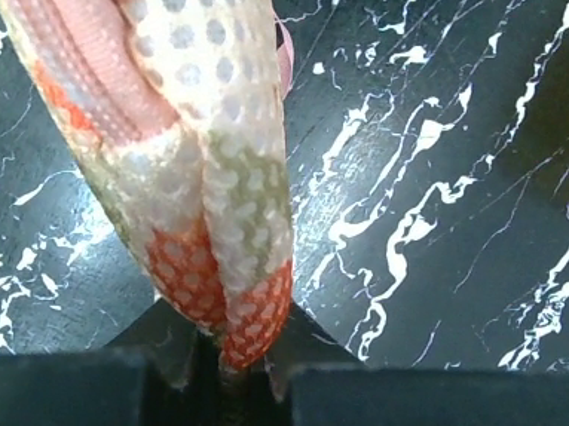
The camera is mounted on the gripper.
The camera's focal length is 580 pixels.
<question>How far from the camera would you say point 222,137 is, in inches?</question>
<answer>~2.7 in</answer>
<question>How far from the camera would you say point 174,186 is, in inches?</question>
<answer>~2.8 in</answer>
<question>How far from the camera would you say point 2,238 is, in inches?</question>
<answer>~12.3 in</answer>
<question>How far from the camera would you say point 568,333 is, in inches?</question>
<answer>~17.3 in</answer>
<question>How far from the camera would you say point 196,49 is, in inches?</question>
<answer>~2.6 in</answer>
